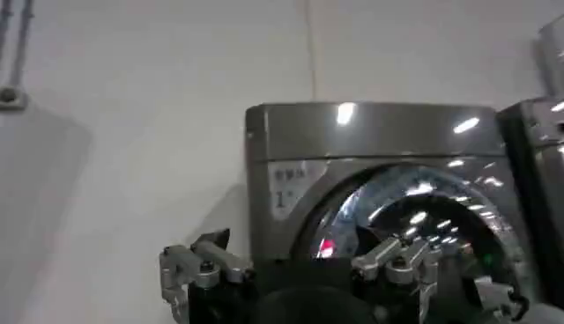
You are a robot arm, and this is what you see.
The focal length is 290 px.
Q1. Straight-line distance, the spot at pixel 397,125 to the dryer door at 423,220 in metres? Roughly is fine.
A1. 0.23 m

Q2. What depth would a depth sensor at the camera report for the spot at pixel 397,125 in metres? Roughly is fine.
A2. 0.70 m

Q3. Distance of the dryer door at 423,220 from the lens in metres? Roughly is fine.
A3. 0.67 m

Q4. Need depth of the spot at pixel 378,118 from the camera. Report lengths in metres. Roughly is fine.
A4. 0.69 m

Q5. Of the two, the spot at pixel 515,47 and the spot at pixel 328,199, which one is farther back?
A5. The spot at pixel 515,47

Q6. I'd like the distance from the camera to the spot at pixel 352,175. Report lengths in metres. Roughly is fine.
A6. 0.64 m

Q7. How far is the spot at pixel 328,199 away from the spot at pixel 352,175 in metres? Roughly is fine.
A7. 0.08 m

Q8. The spot at pixel 389,209 is how far from the camera in metres? Roughly is fine.
A8. 0.62 m

